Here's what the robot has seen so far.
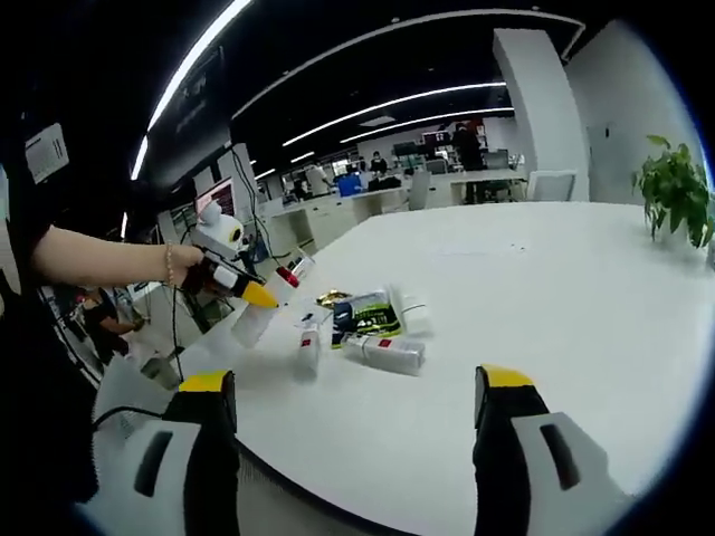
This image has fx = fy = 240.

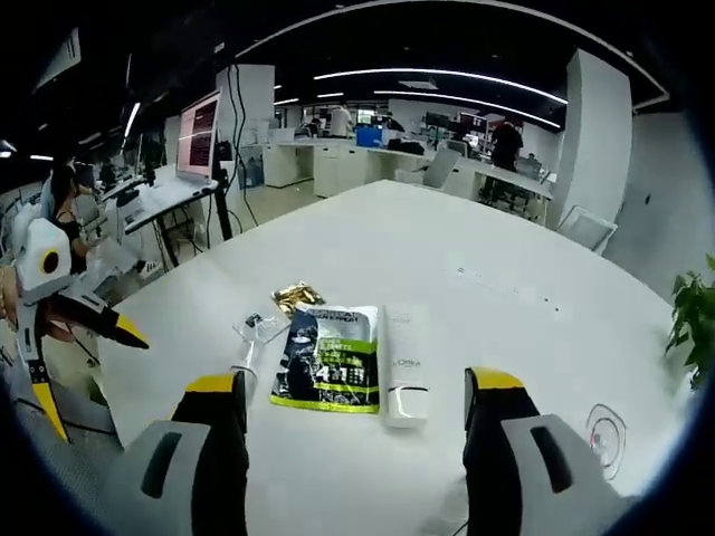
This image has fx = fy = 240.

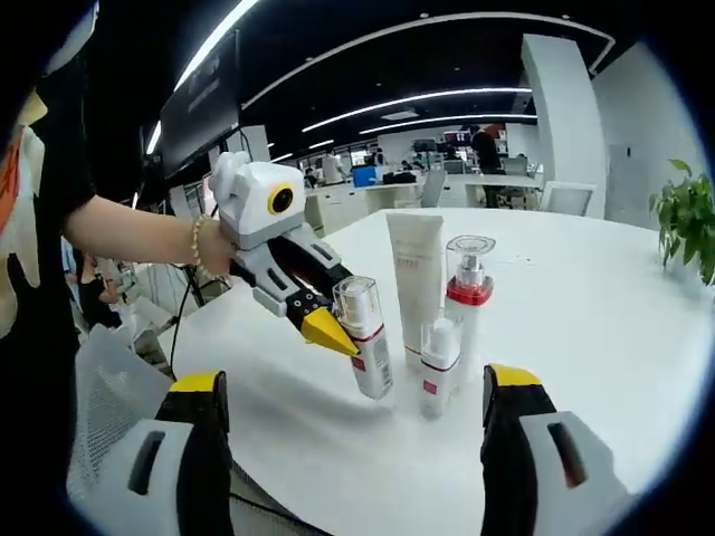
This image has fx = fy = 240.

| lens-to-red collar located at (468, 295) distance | 17.8 cm |
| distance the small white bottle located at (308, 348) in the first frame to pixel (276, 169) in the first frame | 602.5 cm |
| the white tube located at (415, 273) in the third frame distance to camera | 22.0 cm |
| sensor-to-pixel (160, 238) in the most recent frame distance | 21.8 cm |
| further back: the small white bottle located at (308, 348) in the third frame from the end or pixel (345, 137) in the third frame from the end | pixel (345, 137) in the third frame from the end |
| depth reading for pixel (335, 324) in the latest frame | 18.0 cm |
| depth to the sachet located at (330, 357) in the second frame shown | 26.8 cm |
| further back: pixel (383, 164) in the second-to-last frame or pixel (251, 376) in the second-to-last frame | pixel (383, 164) in the second-to-last frame |
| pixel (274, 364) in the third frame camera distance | 32.2 cm |
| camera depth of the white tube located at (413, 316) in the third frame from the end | 34.7 cm |
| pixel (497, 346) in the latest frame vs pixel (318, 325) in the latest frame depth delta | 9.2 cm |
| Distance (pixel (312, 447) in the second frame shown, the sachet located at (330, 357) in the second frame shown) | 11.2 cm |
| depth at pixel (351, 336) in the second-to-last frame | 29.7 cm |
